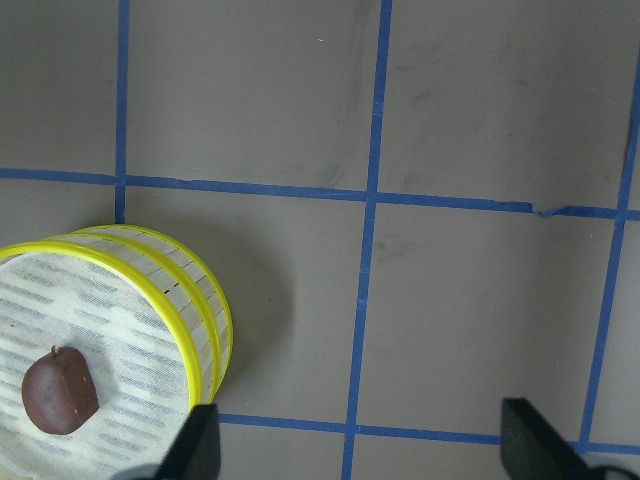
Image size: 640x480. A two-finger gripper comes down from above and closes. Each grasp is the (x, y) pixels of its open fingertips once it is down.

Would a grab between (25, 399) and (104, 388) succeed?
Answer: Yes

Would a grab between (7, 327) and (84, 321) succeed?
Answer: No

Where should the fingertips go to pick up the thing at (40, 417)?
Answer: [[22, 356], [108, 423]]

